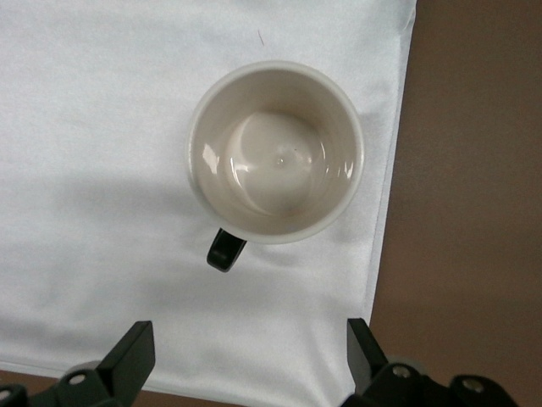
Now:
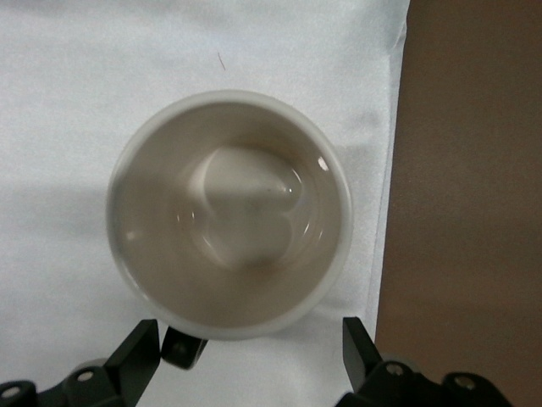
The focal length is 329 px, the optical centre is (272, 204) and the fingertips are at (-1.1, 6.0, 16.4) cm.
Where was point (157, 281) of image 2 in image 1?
[217, 203]
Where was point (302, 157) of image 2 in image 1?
[324, 122]
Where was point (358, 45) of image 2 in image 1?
[375, 26]
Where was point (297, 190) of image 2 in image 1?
[318, 150]
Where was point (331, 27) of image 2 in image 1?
[353, 11]
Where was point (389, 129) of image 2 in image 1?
[397, 96]
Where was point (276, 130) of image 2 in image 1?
[306, 94]
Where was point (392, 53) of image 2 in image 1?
[403, 34]
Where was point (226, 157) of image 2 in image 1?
[260, 121]
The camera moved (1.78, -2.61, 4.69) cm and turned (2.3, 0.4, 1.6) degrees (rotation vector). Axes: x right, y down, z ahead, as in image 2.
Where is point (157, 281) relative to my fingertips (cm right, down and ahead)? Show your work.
In image 1: (217, 203)
Lens distortion: small
With the camera's turn undone = (217, 203) rotated by (-2.3, -0.4, -1.6) degrees = (215, 218)
Disparity in y = 218 - 281 = -63 px
Pixels from centre = 218 - 204 = 14 px
Depth = (focal length * move down - pixels from centre * move ahead) / disparity = (329 * (-2.61) - 14 * 4.69) / (-63) = (-858.69 - 65.66) / (-63) = -924.35 / (-63) = 14.7 cm
Right of the camera = (x - centre x) * depth / focal length = (157 - 272) * 14.7 / 329 = -5.1 cm
Down from the camera = (y - centre y) * depth / focal length = (281 - 204) * 14.7 / 329 = 3.4 cm
From the fingertips = (right, down, depth) - fingertips = (-5.1, 3.4, 14.7) - (-1.1, 6.0, 16.4) = (-4.0, -2.6, -1.7) cm
Between the fingers? no
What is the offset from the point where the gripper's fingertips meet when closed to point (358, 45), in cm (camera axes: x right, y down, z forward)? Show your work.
In image 1: (375, 26)
Lens distortion: small
With the camera's turn undone = (375, 26) rotated by (-2.3, -0.4, -1.6) degrees = (366, 40)
Disparity in x = 366 - 358 = 8 px, too small to triangulate
Estimated depth ≈ 19.2 cm
Right of the camera = (x - centre x) * depth / focal length = (358 - 272) * 19.2 / 329 = 5.0 cm
Down from the camera = (y - centre y) * depth / focal length = (45 - 204) * 19.2 / 329 = -9.3 cm
From the fingertips = (right, down, depth) - fingertips = (5.0, -9.3, 19.2) - (-1.1, 6.0, 16.4) = (6.1, -15.3, 2.8) cm
Between the fingers? no
